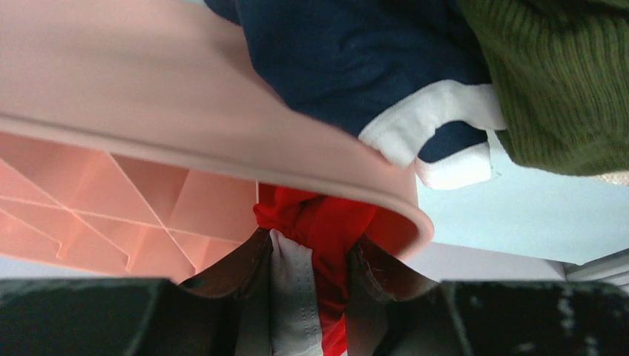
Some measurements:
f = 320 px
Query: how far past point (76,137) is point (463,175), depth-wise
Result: Roughly 41 mm.
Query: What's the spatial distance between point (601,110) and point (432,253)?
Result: Roughly 317 mm.
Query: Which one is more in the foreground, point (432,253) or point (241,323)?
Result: Point (241,323).
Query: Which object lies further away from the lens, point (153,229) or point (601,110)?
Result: Point (153,229).
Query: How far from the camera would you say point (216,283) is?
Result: Roughly 70 mm.
